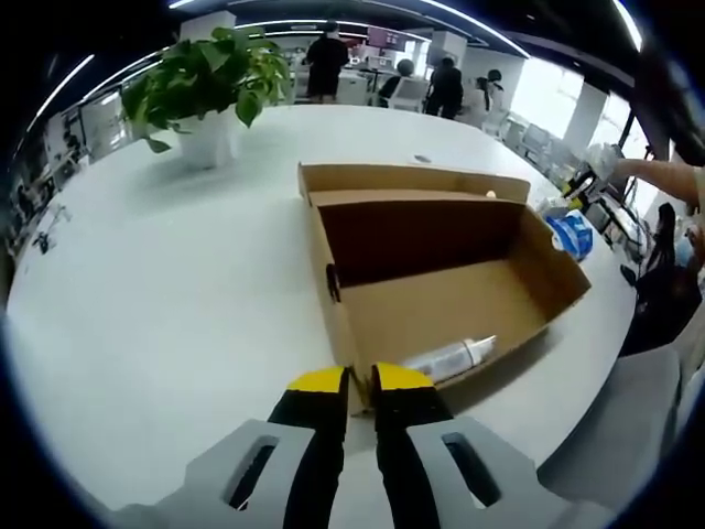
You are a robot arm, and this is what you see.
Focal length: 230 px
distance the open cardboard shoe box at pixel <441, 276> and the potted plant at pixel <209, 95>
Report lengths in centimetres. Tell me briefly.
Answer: approx 45.3 cm
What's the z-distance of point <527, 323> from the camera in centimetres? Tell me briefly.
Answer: About 23.5 cm.
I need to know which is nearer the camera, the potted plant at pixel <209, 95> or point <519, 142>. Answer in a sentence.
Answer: The potted plant at pixel <209, 95> is closer to the camera.
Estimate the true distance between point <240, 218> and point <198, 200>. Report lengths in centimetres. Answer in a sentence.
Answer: I'd say 11.4 cm.
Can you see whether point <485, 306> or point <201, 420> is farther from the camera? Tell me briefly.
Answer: Point <485, 306>.
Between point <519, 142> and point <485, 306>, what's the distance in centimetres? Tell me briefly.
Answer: Around 504.4 cm.
